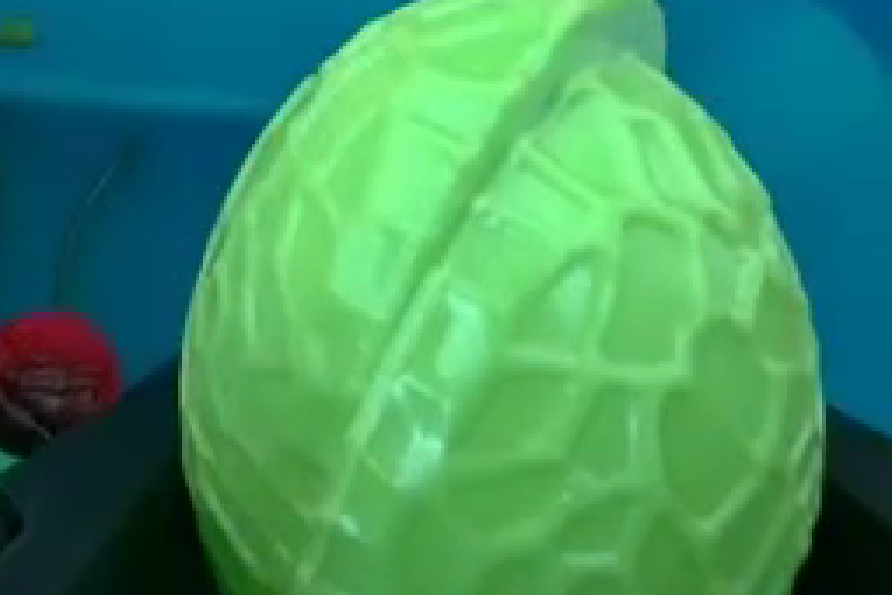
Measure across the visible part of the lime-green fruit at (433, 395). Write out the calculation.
Actual size ~ 4.2 cm
Edge pixels: (183, 395), (820, 395)
Size in the image = 820 - 183 = 637 px
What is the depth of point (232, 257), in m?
0.075
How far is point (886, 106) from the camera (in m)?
0.176
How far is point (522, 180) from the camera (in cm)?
6.7
